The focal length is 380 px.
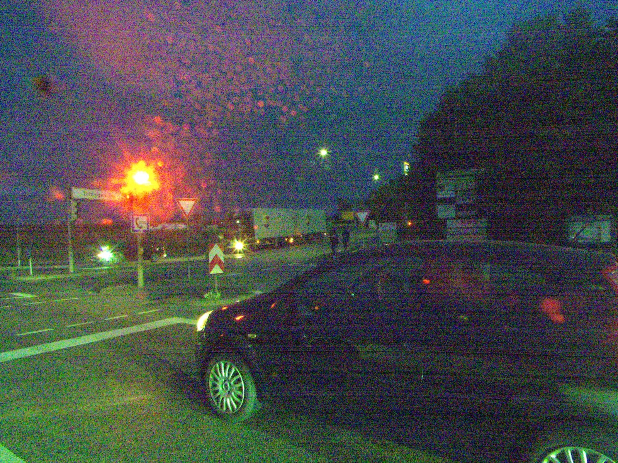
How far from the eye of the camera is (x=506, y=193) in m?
21.8

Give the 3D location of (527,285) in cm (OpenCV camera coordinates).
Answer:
(124, 29, 207)

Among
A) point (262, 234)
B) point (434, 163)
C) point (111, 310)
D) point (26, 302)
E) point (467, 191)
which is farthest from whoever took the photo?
point (262, 234)

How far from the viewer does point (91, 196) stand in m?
18.4

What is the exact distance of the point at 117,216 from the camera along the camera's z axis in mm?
12065

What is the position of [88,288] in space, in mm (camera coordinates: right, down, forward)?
(-7134, 1788, 12727)

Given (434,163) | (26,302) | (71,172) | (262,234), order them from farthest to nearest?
(262,234) → (434,163) → (71,172) → (26,302)

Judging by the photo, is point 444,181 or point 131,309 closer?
point 131,309

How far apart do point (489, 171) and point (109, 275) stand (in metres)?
21.7

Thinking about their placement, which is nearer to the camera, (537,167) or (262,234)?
(537,167)

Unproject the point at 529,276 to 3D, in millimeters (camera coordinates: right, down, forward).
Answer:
(1295, 251, 2150)

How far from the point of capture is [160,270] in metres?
19.2

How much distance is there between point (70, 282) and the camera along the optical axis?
1473cm

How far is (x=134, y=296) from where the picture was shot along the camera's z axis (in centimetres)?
1066

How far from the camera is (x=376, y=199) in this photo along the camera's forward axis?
2167 inches

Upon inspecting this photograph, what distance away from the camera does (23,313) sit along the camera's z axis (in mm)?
8248

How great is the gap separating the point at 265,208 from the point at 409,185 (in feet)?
52.9

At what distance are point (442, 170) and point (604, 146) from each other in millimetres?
8800

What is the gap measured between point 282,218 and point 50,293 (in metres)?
28.9

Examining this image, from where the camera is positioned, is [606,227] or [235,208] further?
[235,208]

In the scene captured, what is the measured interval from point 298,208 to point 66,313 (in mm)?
36305

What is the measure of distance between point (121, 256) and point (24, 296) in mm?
14144

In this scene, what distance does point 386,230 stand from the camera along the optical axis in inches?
1109
